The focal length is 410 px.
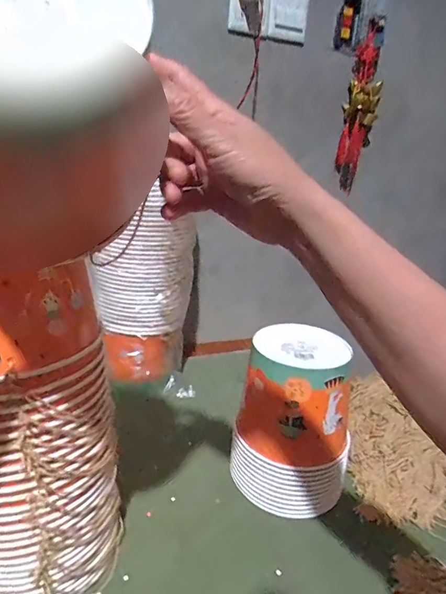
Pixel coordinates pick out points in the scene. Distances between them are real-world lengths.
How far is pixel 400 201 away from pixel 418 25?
60.6 centimetres

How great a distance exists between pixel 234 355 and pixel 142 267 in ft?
1.084

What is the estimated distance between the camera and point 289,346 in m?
0.557

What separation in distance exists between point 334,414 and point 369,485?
0.154 m

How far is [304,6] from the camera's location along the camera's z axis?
812mm

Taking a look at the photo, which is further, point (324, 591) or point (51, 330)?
point (324, 591)

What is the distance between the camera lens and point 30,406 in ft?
1.065

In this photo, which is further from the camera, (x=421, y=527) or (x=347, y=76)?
(x=347, y=76)

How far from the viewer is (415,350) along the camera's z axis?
9.77 inches

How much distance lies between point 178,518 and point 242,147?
0.474m

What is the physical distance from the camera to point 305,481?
20.19 inches

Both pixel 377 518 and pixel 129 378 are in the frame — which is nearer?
pixel 377 518

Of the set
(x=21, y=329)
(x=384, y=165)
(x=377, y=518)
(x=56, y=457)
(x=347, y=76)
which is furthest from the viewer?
(x=384, y=165)

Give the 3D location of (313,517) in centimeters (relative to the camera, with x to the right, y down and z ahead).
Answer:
(11.8, 28.7, 52.8)

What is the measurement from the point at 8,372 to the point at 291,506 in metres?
0.404

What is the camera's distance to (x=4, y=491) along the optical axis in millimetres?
346

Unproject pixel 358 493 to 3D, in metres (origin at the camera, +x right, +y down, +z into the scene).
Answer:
(0.189, 0.275, 0.566)

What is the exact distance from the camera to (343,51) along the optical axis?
916mm

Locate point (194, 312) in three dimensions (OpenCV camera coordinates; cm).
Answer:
(-6.8, 3.7, 97.9)

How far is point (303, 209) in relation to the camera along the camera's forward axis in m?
0.248

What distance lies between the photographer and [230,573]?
462 millimetres

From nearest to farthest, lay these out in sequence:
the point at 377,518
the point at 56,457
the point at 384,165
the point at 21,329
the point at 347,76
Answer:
1. the point at 21,329
2. the point at 56,457
3. the point at 377,518
4. the point at 347,76
5. the point at 384,165

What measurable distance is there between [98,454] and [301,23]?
0.881 meters
